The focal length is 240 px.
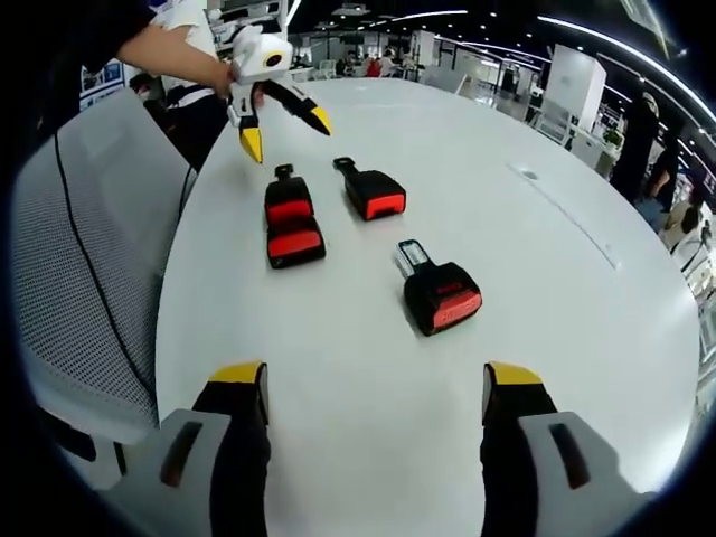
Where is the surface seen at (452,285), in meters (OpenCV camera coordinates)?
(0.066, 0.015, 0.174)

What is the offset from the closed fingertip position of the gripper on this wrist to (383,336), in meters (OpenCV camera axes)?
(0.008, -0.010, 0.046)

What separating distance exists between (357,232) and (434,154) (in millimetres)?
271

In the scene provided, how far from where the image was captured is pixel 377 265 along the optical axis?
0.22 meters

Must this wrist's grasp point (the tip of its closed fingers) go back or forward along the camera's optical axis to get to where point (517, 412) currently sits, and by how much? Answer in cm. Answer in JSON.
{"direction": "back", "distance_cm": 7.0}

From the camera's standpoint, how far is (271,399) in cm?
13.4

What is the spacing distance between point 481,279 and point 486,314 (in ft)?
0.13

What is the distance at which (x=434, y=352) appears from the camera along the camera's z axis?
163 millimetres

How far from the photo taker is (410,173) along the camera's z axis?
34.2cm

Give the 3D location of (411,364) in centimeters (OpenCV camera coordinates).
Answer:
(3.2, 6.9, 15.7)

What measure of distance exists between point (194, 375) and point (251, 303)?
0.267 feet

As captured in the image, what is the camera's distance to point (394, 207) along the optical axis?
0.834ft

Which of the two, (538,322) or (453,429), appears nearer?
(453,429)

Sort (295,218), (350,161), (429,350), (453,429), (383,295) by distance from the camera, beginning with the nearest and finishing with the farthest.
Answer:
(453,429) → (429,350) → (383,295) → (295,218) → (350,161)

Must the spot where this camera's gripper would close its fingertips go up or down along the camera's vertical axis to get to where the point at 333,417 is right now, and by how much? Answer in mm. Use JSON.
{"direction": "down", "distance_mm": 36}

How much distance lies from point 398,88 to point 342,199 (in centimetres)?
100.6

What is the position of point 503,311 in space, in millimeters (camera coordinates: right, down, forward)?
(124, 41, 187)

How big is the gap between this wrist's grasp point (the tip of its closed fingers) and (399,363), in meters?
0.04

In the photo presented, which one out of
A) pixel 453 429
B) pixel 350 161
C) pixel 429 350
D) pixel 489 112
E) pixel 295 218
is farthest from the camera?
pixel 489 112

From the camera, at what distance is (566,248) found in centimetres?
25.4

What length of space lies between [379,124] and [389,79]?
1.02 metres

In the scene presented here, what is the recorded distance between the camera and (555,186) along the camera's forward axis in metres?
0.40

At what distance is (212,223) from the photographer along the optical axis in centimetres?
25.5

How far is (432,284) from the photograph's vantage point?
0.570 feet

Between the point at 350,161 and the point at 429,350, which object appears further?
the point at 350,161

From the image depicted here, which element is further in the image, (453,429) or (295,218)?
(295,218)

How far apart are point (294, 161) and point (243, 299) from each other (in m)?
0.28
